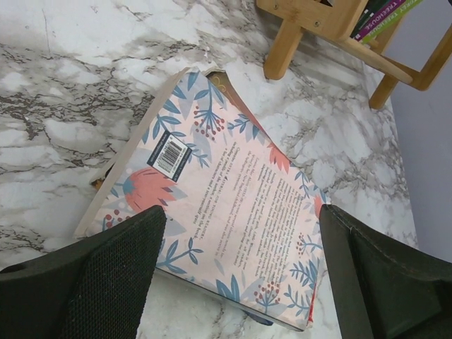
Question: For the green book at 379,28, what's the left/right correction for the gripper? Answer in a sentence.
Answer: The lateral offset of the green book at 379,28 from the gripper fingertips is 18.9 cm right.

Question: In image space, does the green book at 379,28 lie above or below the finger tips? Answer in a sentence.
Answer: In the frame, the green book at 379,28 is above the finger tips.

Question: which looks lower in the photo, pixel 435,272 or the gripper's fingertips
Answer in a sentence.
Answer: In the photo, pixel 435,272 appears lower than the gripper's fingertips.

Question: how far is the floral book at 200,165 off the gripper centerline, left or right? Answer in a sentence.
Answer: Laterally, the floral book at 200,165 lies away from the gripper tips by 3.1 cm left.

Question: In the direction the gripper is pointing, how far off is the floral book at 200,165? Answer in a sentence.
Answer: The gripper's remaining advance to be level with the floral book at 200,165 is 5.9 cm.

